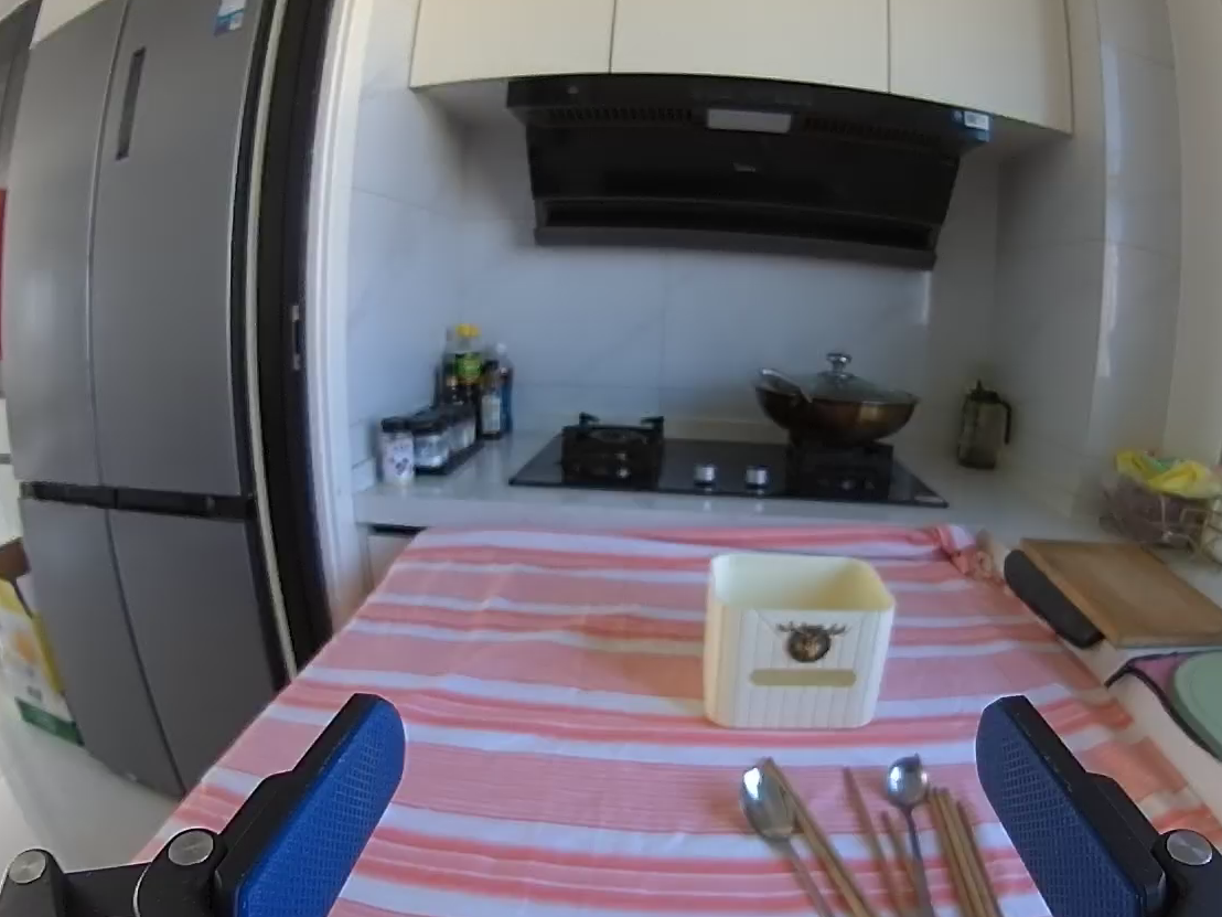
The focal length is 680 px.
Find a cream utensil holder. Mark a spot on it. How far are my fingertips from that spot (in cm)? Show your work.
Where the fingertips would meet: at (685, 684), depth ≈ 13.1 cm
Cream utensil holder: at (794, 625), depth ≈ 55.9 cm
Forward = object depth − fingertip depth = 55.9 − 13.1 = 42.8 cm
Right of the fingertips ≈ 9.0 cm
Down from the fingertips ≈ 6.4 cm
Straight-line distance = √(forward² + right² + down²) = √(42.8² + 9.0² + 6.4²) = 44.2 cm
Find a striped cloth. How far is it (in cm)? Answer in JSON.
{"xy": [561, 908], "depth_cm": 37.9}
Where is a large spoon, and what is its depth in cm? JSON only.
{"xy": [763, 804], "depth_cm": 46.7}
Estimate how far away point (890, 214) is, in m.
1.288
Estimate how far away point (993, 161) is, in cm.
133.7
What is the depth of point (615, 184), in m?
1.275
